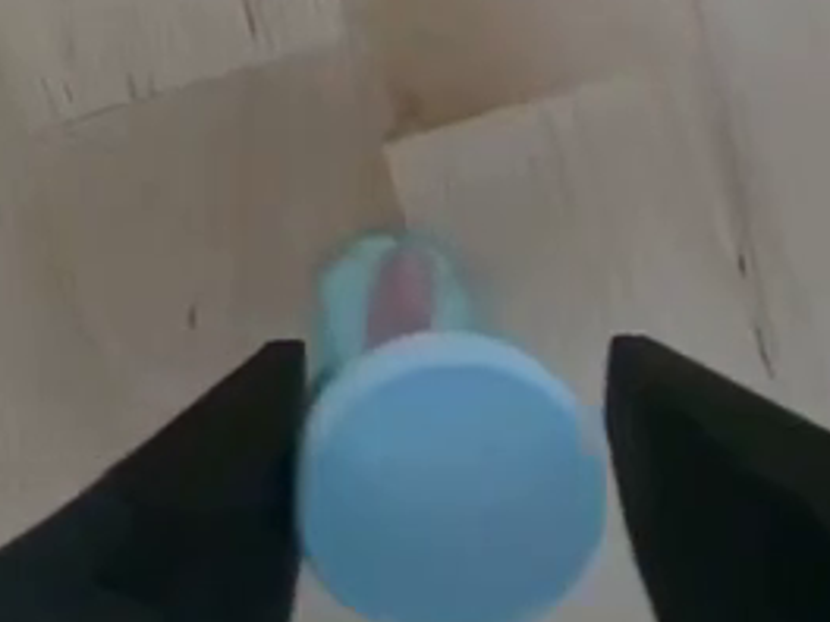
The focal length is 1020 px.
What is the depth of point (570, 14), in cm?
13.8
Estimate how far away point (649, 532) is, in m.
0.10
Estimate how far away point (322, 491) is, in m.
0.08
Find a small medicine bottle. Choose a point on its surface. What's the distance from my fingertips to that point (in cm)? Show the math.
Where the fingertips would meet: at (479, 387), depth ≈ 10.9 cm
Small medicine bottle: at (454, 475), depth ≈ 8.3 cm
Forward = object depth - fingertip depth = 8.3 - 10.9 = -2.6 cm
Right of the fingertips ≈ -0.5 cm
Down from the fingertips ≈ 0.3 cm
Straight-line distance = sqrt(forward^2 + right^2 + down^2) = sqrt((-2.6)^2 + (-0.5)^2 + 0.3^2) = 2.7 cm
